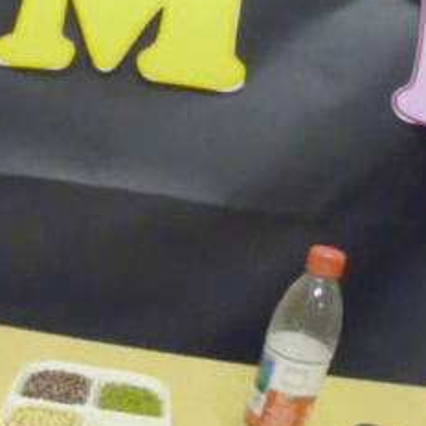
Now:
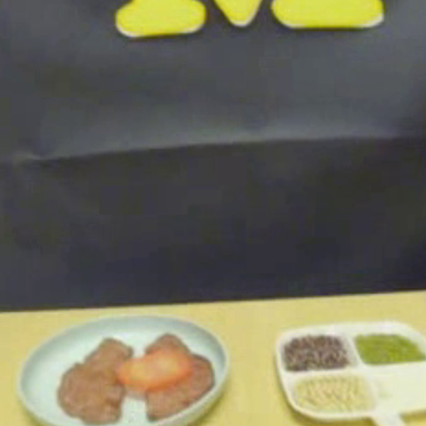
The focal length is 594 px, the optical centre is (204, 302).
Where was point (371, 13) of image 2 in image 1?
[231, 79]
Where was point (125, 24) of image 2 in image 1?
[1, 52]
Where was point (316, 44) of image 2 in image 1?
[170, 101]
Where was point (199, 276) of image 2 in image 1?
[5, 300]
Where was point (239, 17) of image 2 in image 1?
[104, 63]
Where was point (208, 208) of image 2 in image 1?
[27, 237]
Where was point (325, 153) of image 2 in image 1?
[150, 205]
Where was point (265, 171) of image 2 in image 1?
[88, 212]
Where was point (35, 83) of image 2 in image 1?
out of view
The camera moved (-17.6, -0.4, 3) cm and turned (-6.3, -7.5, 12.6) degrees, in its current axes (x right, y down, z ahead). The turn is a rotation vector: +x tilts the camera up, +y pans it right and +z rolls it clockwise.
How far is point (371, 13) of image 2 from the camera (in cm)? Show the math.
Match in image 1: (231, 79)
Lens distortion: too large to triangulate
Estimated depth ≈ 69.1 cm
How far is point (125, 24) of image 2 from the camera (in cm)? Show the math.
Match in image 1: (1, 52)
Lens distortion: too large to triangulate
Estimated depth ≈ 69.1 cm
